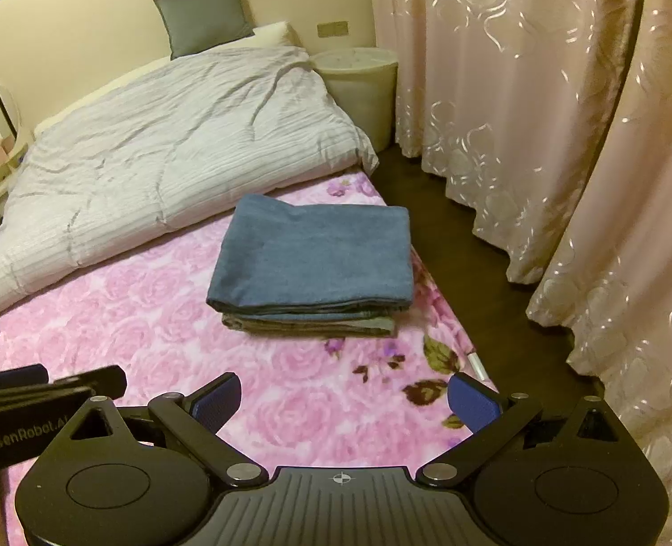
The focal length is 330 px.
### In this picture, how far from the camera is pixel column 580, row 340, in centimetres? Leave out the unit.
81.0

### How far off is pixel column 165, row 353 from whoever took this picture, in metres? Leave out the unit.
0.539

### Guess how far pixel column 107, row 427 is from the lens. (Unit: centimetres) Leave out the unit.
6.4

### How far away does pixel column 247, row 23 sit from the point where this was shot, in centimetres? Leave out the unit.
124.1

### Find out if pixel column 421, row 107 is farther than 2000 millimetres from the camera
no

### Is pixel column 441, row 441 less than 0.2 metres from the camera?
no

